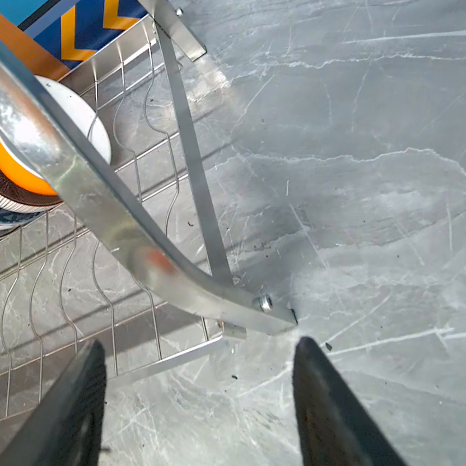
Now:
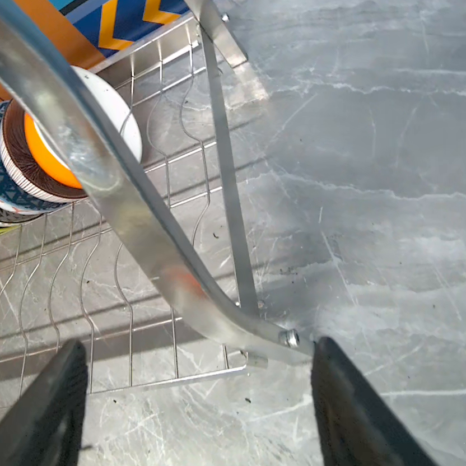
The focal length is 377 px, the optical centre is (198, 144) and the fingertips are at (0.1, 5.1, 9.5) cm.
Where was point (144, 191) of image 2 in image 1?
[96, 166]
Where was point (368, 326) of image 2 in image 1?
[340, 285]
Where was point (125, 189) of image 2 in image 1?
[73, 161]
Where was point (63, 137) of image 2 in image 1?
[5, 117]
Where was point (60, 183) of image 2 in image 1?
[31, 192]
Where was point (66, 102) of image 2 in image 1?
[4, 78]
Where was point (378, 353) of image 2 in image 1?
[351, 309]
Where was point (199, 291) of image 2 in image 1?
[169, 266]
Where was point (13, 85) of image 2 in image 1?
out of view
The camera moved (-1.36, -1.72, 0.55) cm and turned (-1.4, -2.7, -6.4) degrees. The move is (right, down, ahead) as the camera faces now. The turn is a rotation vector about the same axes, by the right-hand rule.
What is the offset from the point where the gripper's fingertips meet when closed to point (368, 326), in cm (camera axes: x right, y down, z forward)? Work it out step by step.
Same point in image 1: (340, 285)
Lens distortion: small, but non-square pixels can throw off triangulation
Depth ≈ 24.3 cm
Right of the camera ≈ 11.0 cm
Down from the camera ≈ 11.0 cm
From the fingertips = (right, down, depth) - fingertips = (11.0, 11.0, 24.3) - (0.1, 5.1, 9.5) = (10.9, 5.9, 14.8) cm
If I closed now, would that point be between the fingertips? no
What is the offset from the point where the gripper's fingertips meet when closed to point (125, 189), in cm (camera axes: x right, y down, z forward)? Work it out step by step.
Same point in image 1: (73, 161)
Lens distortion: small
With the camera's turn undone = (73, 161) rotated by (1.4, 2.7, 6.4) degrees = (92, 139)
Disparity in y = 139 - 189 = -50 px
Pixels from centre = 139 - 144 = -5 px
Depth = (focal length · move down - pixels from centre · move ahead) / disparity = (377 · (-1.72) - (-5) · 0.55) / (-50) = (-648.44 - (-2.75)) / (-50) = -645.69 / (-50) = 12.9 cm
Right of the camera = (x - centre x) · depth / focal length = (125 - 198) · 12.9 / 377 = -2.5 cm
Down from the camera = (y - centre y) · depth / focal length = (189 - 144) · 12.9 / 377 = 1.5 cm
From the fingertips = (right, down, depth) - fingertips = (-2.5, 1.5, 12.9) - (0.1, 5.1, 9.5) = (-2.6, -3.6, 3.4) cm
If I closed now, would that point be between the fingertips? no
